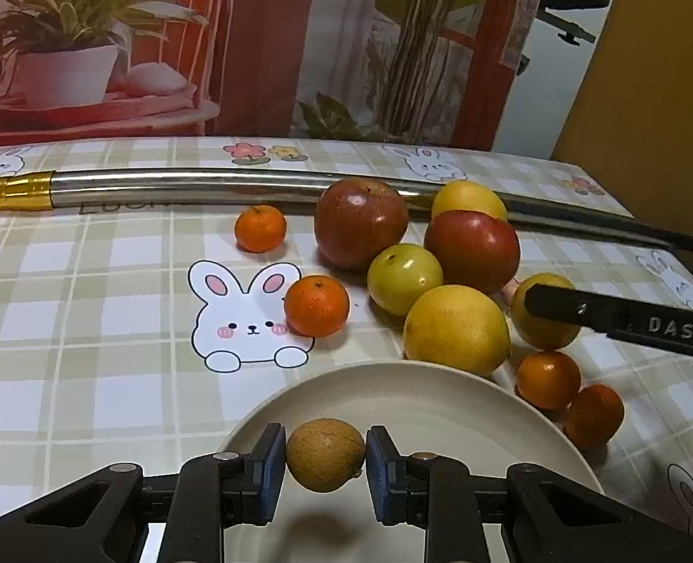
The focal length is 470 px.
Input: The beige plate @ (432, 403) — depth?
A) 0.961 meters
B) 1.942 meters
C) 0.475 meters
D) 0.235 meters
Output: D
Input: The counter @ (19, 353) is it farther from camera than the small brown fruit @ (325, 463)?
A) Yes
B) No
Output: A
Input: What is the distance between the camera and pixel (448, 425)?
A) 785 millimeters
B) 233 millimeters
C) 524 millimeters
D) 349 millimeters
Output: B
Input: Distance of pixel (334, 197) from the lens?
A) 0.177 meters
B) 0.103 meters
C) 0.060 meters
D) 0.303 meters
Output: D
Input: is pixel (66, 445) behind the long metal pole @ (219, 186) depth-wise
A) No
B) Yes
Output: A
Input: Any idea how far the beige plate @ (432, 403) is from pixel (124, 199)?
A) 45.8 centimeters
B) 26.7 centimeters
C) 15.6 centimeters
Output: B
